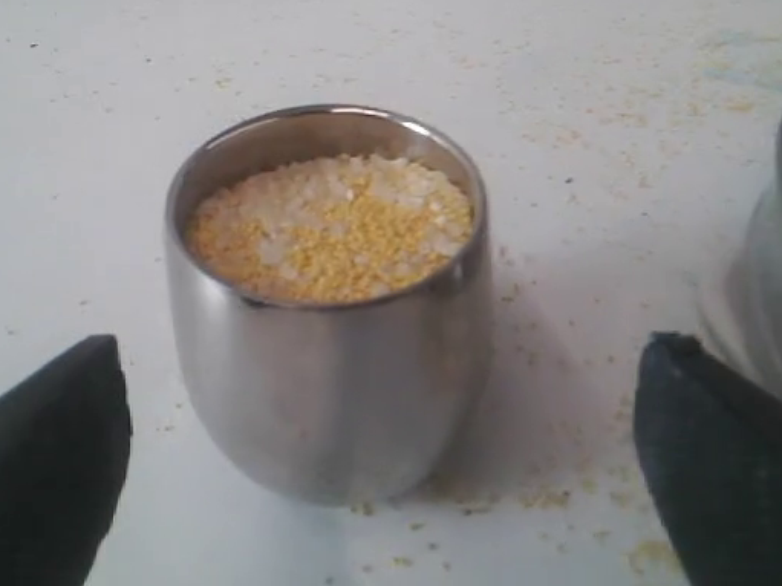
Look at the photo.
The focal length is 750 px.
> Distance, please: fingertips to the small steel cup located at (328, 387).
Approx. 2.5 centimetres.
